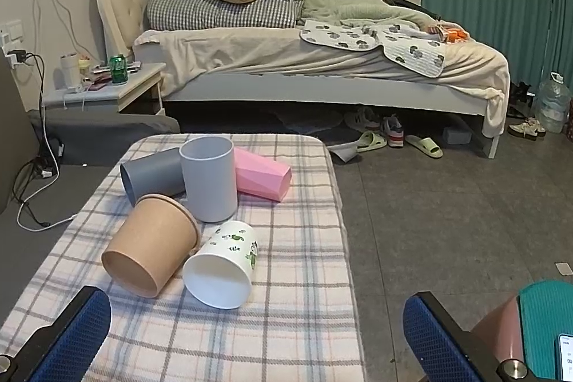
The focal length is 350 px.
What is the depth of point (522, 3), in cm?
231.7
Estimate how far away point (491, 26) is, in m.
2.539
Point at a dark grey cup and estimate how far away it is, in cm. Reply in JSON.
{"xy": [150, 174], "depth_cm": 49.1}
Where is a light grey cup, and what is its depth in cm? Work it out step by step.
Pixel: (209, 177)
Opposite edges: (204, 134), (211, 223)
Size in the image = √((211 − 204)² + (223 − 134)²) = 89 px
True size ≈ 12.2 cm
Depth = focal length × true size ÷ size in the image = 350 × 12.2 ÷ 89 = 48.0 cm
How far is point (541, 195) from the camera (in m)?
1.381
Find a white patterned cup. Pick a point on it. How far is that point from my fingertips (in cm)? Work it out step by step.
Where the fingertips would meet: at (261, 286), depth ≈ 12.9 cm
White patterned cup: at (222, 264), depth ≈ 33.3 cm
Ahead = object depth − fingertip depth = 33.3 − 12.9 = 20.4 cm
Right of the fingertips ≈ -3.6 cm
Down from the fingertips ≈ 3.6 cm
Total distance = √(ahead² + right² + down²) = √(20.4² + (-3.6)² + 3.6²) = 21.0 cm
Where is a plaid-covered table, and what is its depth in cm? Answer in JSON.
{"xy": [202, 354], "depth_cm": 30.6}
